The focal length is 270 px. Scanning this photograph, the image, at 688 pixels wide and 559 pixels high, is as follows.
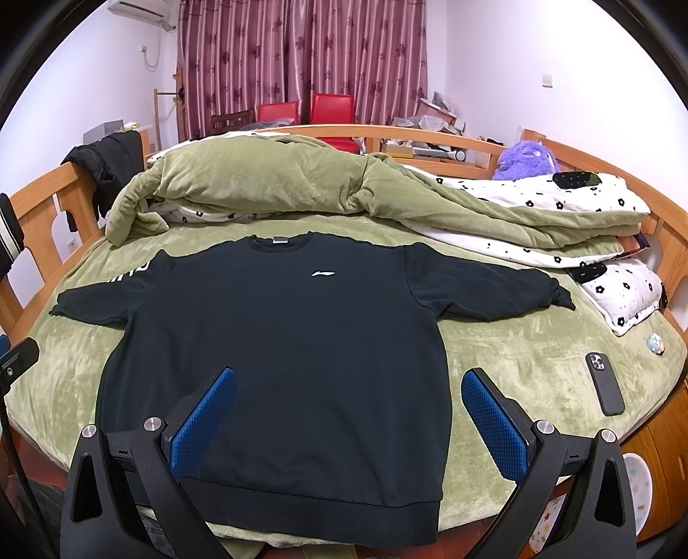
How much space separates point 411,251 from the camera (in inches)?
22.43

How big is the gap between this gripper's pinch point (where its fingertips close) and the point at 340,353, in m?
0.253

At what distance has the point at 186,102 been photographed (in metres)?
1.666

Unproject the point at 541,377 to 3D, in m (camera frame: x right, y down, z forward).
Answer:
(0.316, 0.139, 0.338)

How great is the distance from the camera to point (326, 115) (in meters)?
1.837

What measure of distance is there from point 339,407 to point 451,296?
0.300 meters

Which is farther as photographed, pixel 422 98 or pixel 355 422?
pixel 422 98

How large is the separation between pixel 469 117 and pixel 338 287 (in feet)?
6.719

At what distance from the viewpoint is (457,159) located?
188.2cm

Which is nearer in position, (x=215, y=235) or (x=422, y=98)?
(x=215, y=235)

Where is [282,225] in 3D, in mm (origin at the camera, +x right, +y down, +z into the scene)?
(-193, -194, 728)

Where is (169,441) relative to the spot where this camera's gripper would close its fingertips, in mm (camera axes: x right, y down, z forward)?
(-57, 9, -71)

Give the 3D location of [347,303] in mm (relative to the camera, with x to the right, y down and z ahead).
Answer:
(-4, 19, 469)

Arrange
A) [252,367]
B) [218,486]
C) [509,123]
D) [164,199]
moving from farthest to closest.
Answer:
[509,123], [164,199], [252,367], [218,486]

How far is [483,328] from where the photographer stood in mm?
431

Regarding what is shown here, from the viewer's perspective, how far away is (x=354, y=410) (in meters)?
0.302

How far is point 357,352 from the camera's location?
14.89 inches

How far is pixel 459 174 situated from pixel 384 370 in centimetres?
116.9

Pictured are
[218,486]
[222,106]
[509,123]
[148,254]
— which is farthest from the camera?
[222,106]

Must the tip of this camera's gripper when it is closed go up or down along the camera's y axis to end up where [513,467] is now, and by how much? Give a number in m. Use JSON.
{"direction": "down", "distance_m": 0.019}

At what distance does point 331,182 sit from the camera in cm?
73.9

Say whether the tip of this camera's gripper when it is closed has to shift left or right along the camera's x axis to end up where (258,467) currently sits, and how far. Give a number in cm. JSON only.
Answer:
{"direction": "left", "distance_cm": 10.2}

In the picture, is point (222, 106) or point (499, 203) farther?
point (222, 106)

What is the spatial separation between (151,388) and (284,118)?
2.233 m

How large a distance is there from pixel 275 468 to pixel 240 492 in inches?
2.05

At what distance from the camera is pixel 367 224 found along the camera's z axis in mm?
723

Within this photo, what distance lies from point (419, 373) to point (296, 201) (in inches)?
23.24
